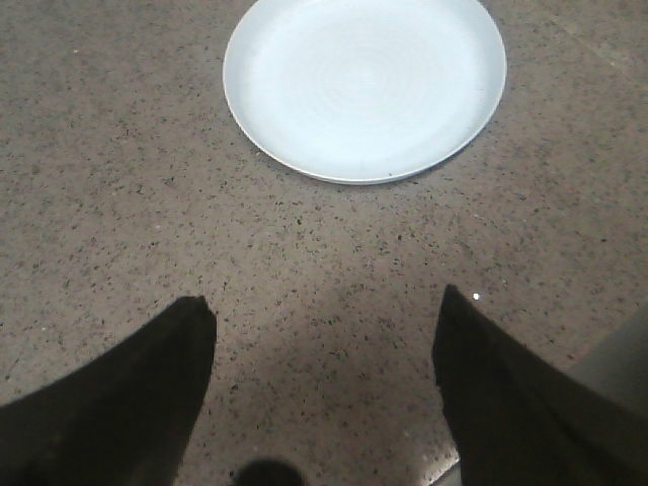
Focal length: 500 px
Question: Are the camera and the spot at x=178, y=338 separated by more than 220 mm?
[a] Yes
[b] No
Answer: [b]

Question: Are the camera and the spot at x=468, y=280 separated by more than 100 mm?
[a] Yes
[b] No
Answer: [a]

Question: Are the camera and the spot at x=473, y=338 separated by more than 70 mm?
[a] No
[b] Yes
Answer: [b]

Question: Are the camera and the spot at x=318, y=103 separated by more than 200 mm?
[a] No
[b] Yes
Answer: [b]

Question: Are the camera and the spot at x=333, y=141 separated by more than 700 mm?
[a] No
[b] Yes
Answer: [a]

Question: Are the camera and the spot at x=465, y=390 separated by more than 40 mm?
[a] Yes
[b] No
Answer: [a]

